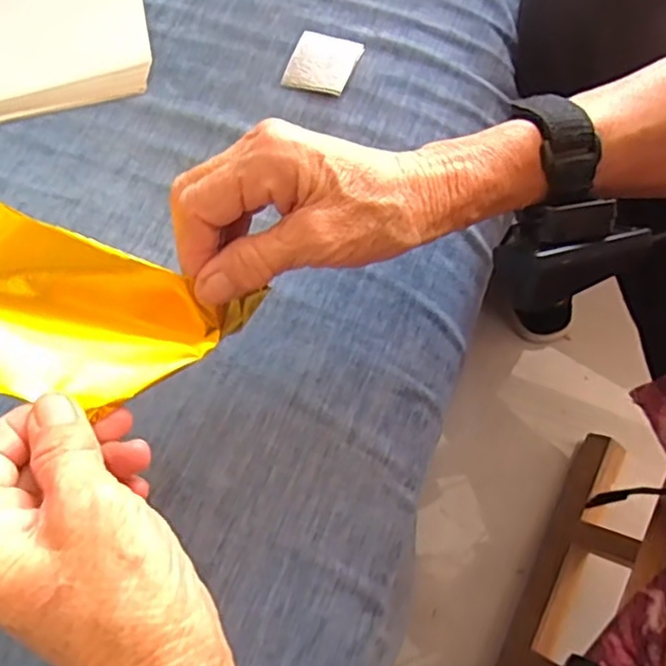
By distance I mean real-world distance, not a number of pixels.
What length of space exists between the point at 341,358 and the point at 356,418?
0.108 ft

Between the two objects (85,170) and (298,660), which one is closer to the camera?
(298,660)

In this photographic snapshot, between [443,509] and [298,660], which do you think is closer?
[298,660]

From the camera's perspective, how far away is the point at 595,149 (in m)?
0.288

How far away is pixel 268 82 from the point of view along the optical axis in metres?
0.418

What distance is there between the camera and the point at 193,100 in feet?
1.378

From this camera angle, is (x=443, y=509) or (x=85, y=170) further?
(x=443, y=509)

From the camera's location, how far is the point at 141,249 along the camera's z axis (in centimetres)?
38.5

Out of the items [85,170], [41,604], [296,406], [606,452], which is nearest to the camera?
[41,604]

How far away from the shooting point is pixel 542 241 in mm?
296

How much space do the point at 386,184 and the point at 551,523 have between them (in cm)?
54.4

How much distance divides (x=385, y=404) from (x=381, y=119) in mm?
178

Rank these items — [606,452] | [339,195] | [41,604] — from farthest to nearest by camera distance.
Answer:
[606,452], [339,195], [41,604]

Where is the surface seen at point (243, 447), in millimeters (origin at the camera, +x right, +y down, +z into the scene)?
(-46, 57, 335)

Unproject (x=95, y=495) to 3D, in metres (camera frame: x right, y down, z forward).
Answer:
(-0.079, 0.053, 0.220)

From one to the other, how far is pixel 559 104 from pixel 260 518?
0.790 feet

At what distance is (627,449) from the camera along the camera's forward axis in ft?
2.307

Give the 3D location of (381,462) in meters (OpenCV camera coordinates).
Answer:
(0.025, 0.066, 0.345)

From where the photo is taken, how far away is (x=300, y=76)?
0.411m

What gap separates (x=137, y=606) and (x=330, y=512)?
0.440 feet

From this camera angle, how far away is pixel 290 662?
1.018ft

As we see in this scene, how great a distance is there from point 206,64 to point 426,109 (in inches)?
6.08

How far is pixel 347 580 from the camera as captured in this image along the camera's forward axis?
1.077ft
